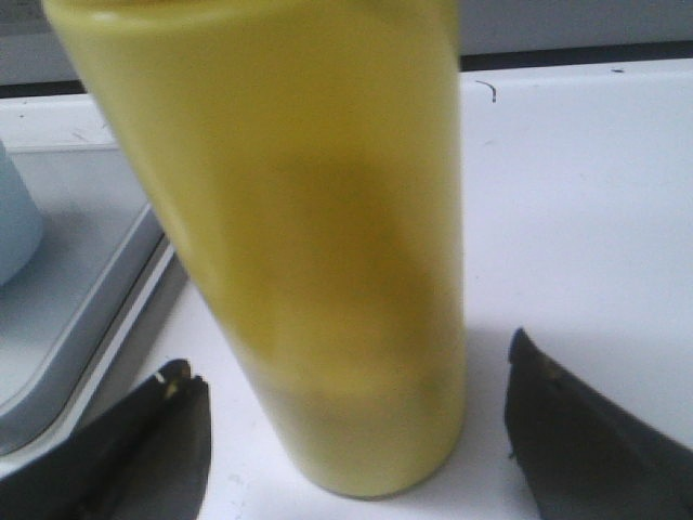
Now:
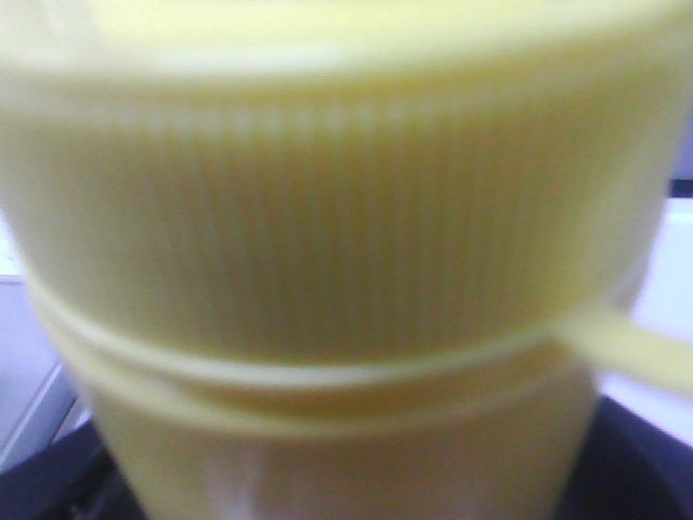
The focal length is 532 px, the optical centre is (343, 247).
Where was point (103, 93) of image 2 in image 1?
out of view
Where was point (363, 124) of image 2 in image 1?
out of view
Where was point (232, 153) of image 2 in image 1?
out of view
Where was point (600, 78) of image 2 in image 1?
out of view
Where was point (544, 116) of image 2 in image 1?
out of view
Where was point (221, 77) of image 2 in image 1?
out of view
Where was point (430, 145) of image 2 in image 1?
out of view
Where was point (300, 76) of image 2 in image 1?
out of view
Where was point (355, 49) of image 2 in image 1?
out of view
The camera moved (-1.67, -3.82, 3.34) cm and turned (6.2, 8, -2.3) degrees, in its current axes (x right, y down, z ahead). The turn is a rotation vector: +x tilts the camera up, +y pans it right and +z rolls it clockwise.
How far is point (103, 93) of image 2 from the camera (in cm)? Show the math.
Match in image 1: out of view, so can't triangulate
Estimated depth ≈ 15.9 cm
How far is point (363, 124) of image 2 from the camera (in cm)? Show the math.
Match in image 1: out of view, so can't triangulate
Estimated depth ≈ 14.6 cm
